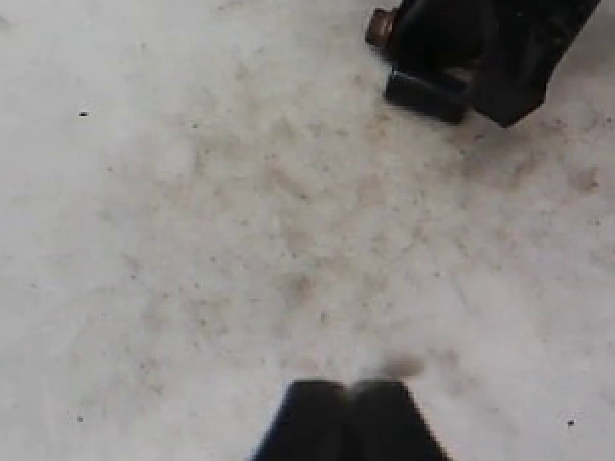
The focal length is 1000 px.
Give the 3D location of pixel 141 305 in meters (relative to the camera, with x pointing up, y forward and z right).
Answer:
(-0.026, 0.348, -0.057)

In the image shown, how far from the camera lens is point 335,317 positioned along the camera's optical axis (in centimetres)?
35.8

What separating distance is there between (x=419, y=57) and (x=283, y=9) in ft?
0.22

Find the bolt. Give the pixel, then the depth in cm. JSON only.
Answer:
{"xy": [378, 29], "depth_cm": 41.3}

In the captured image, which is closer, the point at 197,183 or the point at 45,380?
the point at 45,380

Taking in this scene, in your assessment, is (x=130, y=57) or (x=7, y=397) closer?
(x=7, y=397)

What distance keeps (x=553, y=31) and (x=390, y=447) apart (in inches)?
10.02

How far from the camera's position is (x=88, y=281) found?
349mm

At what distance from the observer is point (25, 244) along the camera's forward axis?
0.35 metres

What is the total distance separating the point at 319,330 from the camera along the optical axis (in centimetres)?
35.5

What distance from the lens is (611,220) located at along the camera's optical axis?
0.40 meters

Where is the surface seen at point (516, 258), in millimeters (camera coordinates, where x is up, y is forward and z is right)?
(-11, 383, 80)

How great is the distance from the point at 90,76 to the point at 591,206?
206 mm

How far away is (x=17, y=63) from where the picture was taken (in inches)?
15.37

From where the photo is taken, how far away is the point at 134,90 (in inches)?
15.47

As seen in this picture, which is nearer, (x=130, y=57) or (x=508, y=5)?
(x=508, y=5)

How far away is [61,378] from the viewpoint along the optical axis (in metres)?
0.33

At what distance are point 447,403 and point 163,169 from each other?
0.441 ft
